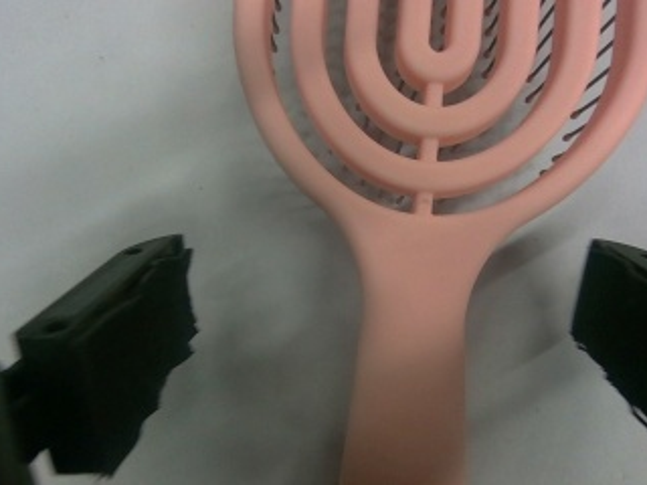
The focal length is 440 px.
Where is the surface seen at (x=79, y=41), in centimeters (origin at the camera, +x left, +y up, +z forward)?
(6.4, 5.3, 11.7)

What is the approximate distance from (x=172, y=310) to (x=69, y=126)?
6.5 cm

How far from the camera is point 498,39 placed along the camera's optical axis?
77 millimetres

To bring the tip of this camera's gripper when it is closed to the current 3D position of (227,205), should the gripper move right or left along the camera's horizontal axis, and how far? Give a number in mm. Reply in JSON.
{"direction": "left", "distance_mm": 38}

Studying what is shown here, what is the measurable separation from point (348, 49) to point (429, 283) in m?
0.045

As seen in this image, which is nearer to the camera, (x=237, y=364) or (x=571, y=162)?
(x=571, y=162)

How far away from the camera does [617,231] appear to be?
0.100 metres

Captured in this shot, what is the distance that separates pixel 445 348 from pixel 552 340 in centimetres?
3.7

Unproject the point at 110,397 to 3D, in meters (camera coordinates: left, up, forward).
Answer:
(0.031, -0.023, 0.066)

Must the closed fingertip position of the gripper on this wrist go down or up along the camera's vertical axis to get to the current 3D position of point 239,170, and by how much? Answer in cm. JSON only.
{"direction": "up", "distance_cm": 2.5}

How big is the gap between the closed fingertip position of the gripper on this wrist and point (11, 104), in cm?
10.6

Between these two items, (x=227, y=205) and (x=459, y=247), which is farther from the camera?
(x=227, y=205)

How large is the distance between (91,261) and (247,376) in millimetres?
49

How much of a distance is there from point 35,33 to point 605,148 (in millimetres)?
139

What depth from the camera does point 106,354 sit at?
0.214 feet

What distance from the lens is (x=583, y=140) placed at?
2.97 inches

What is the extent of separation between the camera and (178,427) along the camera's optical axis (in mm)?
107

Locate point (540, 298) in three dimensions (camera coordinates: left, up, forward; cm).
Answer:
(-5.1, -1.3, 10.1)

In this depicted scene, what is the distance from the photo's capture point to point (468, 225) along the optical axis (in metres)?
0.080

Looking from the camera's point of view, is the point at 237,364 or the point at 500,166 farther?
the point at 237,364

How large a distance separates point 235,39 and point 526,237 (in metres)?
0.077

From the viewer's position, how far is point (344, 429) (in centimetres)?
10.3

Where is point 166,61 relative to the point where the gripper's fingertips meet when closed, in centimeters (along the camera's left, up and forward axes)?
(5.5, 5.4, 0.1)

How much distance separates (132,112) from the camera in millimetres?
114

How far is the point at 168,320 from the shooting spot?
0.271 ft
